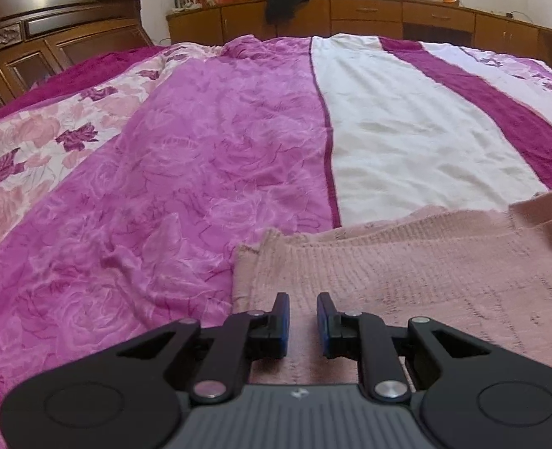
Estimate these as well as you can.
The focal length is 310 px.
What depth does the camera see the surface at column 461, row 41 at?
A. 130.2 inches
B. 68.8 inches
B

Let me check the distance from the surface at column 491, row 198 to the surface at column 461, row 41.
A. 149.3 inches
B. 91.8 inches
B

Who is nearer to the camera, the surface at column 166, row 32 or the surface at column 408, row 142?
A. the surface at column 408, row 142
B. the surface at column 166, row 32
A

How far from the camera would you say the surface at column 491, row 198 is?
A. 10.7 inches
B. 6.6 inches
A

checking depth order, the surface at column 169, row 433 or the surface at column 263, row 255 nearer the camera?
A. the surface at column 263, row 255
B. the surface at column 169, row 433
B

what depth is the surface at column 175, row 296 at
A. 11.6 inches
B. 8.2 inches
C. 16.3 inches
B

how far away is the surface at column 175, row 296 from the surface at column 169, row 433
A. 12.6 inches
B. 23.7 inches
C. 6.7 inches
C

